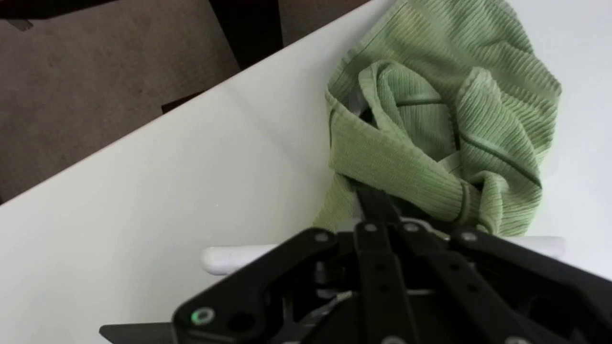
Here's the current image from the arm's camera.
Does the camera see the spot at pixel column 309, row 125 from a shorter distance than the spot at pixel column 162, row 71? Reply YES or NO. YES.
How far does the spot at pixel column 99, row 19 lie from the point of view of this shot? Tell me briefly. The spot at pixel column 99, row 19 sits about 1161 mm away.
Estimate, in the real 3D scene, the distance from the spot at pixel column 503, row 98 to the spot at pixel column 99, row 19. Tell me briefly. The distance is about 1291 mm.
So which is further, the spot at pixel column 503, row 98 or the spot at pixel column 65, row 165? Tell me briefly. The spot at pixel column 65, row 165 is further away.
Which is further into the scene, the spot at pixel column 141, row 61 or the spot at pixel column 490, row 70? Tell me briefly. The farther one is the spot at pixel column 141, row 61.
